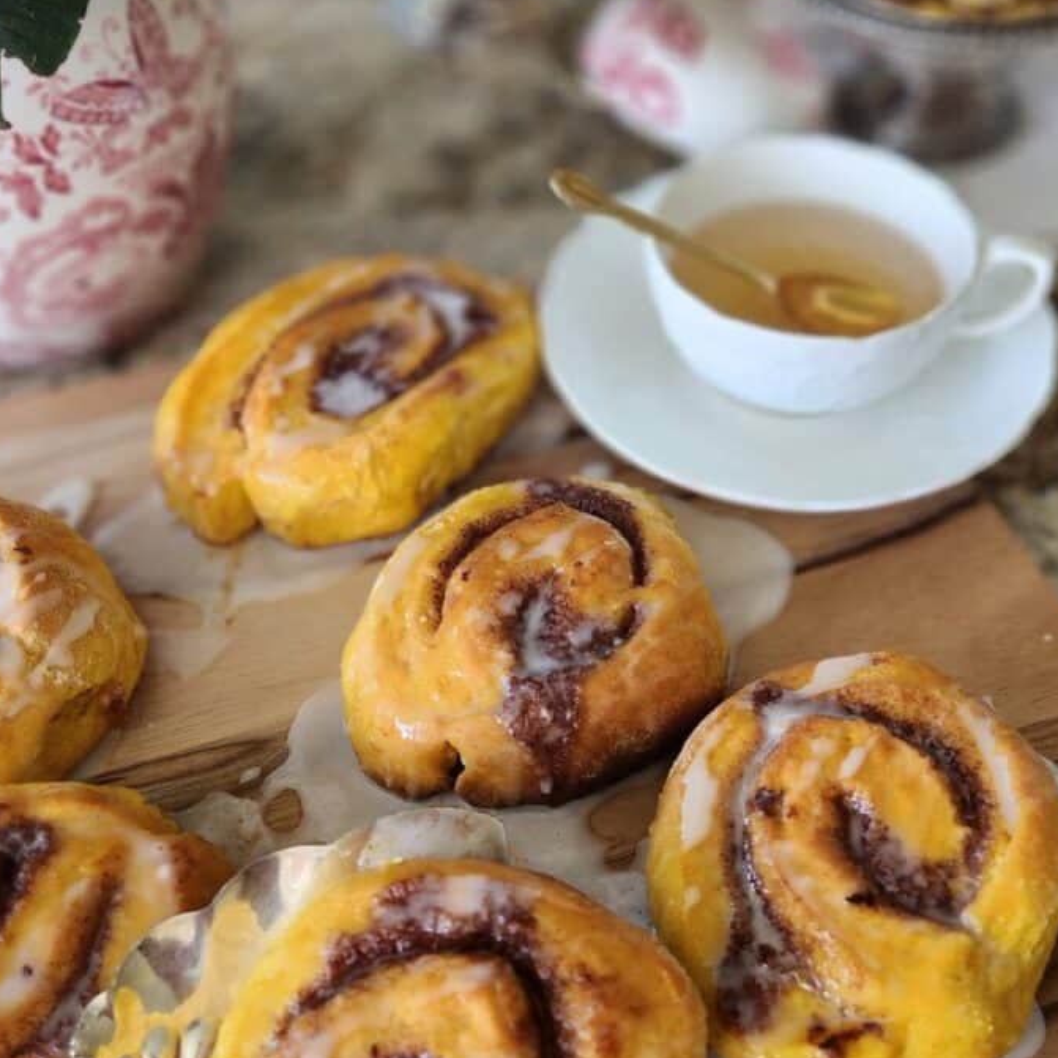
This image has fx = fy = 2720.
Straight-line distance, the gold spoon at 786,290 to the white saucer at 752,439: 4 cm.
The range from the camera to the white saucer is 71 cm.
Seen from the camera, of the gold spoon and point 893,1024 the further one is the gold spoon.
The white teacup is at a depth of 74 cm.
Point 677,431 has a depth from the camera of 71 cm.
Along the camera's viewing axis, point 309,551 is 69 cm out.
